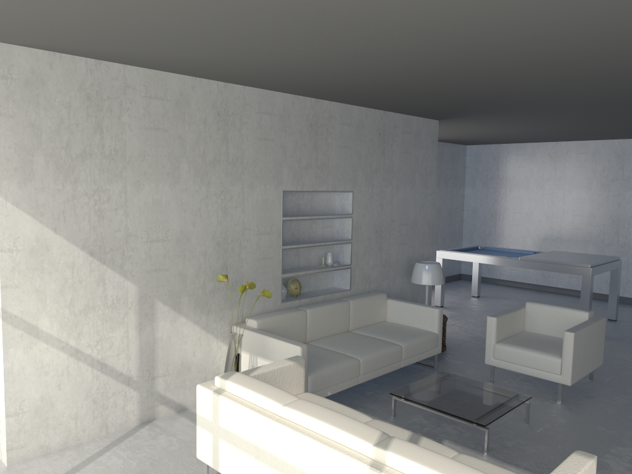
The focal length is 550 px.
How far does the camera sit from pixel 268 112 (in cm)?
453

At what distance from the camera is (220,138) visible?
4213 millimetres

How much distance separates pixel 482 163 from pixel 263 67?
7.07 m

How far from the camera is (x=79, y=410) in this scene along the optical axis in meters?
3.60

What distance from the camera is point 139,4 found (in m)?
2.39

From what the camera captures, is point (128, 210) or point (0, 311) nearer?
point (0, 311)

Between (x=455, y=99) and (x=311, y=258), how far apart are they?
6.49 feet

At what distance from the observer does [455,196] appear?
991 cm

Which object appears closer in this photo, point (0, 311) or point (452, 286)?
point (0, 311)

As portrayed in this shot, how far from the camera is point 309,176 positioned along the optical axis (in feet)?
16.2

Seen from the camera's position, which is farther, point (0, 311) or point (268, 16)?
point (0, 311)

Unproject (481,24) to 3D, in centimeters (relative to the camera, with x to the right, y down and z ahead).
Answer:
(78, -100, 259)

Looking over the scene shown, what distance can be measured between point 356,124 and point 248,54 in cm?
221

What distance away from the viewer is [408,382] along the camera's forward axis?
4859 mm

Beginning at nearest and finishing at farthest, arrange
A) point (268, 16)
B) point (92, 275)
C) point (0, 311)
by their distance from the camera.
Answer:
point (268, 16)
point (0, 311)
point (92, 275)

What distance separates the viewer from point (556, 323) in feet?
16.5

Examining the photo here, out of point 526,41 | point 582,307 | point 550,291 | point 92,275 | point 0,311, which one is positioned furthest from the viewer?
point 550,291

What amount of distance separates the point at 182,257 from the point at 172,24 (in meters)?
1.85

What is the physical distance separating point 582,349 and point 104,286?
376 centimetres

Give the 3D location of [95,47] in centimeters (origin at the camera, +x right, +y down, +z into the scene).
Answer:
(-128, -110, 318)

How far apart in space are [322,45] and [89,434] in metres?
2.91

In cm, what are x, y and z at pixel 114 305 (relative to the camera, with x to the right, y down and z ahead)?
(-137, 46, 371)

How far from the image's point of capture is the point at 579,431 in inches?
155
